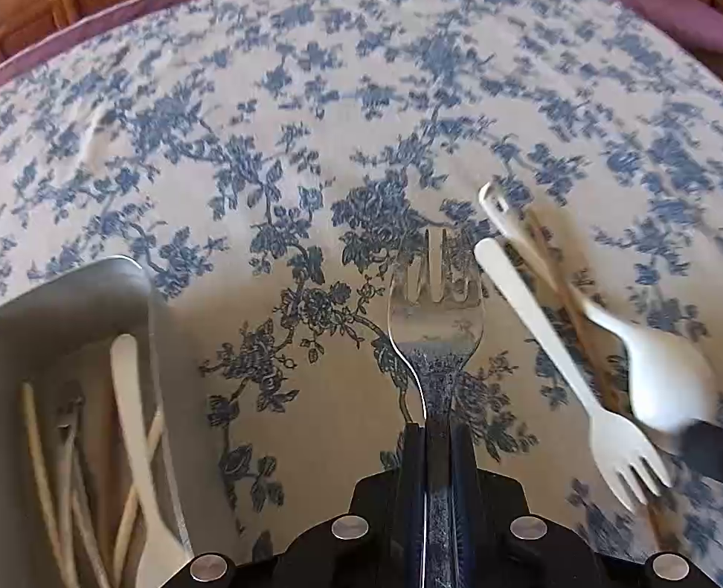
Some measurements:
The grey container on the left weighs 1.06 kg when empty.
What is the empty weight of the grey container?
The grey container weighs 1.06 kg when empty.
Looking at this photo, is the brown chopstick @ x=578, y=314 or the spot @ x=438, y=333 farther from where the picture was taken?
brown chopstick
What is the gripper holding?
A metal fork
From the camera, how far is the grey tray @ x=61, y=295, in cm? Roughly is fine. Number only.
18
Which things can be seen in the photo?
Forks, spoon, thin sticks, grey container, floral tablecloth, black gripper
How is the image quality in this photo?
Indoor light, slightly soft and grainy
